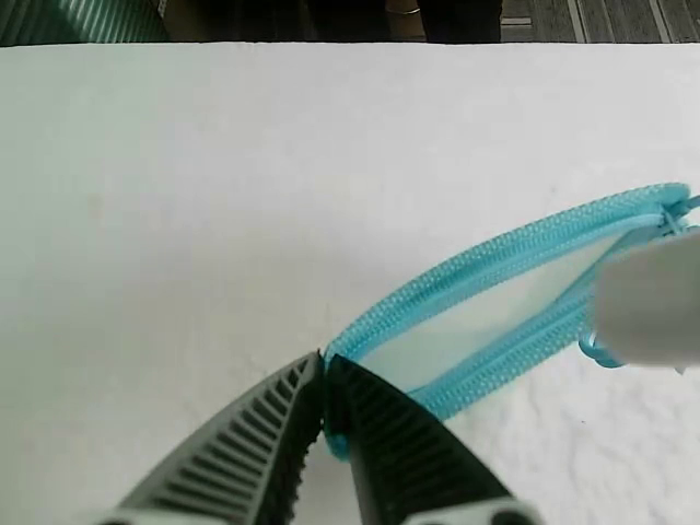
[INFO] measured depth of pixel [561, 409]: 31.4cm
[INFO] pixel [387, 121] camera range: 38.6cm
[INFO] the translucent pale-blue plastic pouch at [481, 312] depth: 31.0cm
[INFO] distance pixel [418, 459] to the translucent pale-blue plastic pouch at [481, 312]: 23.0cm
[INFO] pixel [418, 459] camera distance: 9.2cm
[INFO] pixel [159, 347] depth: 32.6cm
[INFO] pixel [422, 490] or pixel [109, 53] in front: pixel [422, 490]
